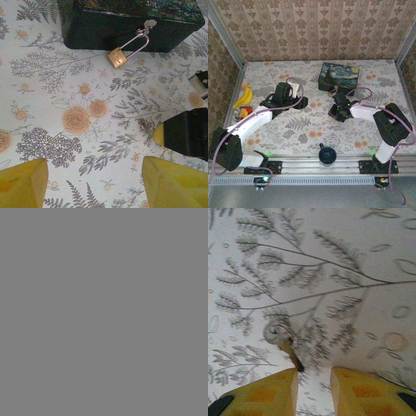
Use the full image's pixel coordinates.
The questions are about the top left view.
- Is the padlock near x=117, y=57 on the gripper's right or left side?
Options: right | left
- right
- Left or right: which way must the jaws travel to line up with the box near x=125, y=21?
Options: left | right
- right
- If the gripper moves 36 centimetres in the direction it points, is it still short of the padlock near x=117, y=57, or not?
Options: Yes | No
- No
